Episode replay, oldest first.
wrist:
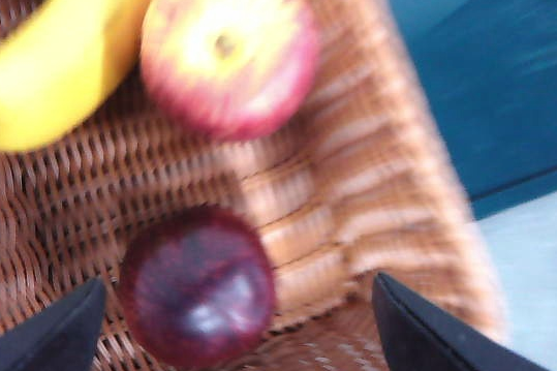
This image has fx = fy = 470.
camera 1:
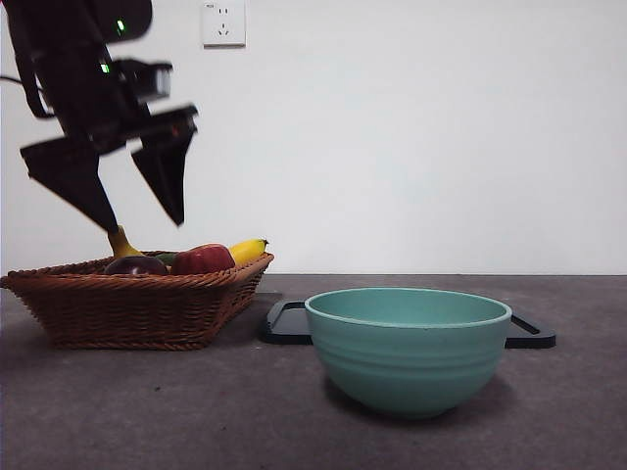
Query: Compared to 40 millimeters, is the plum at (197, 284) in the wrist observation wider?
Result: yep
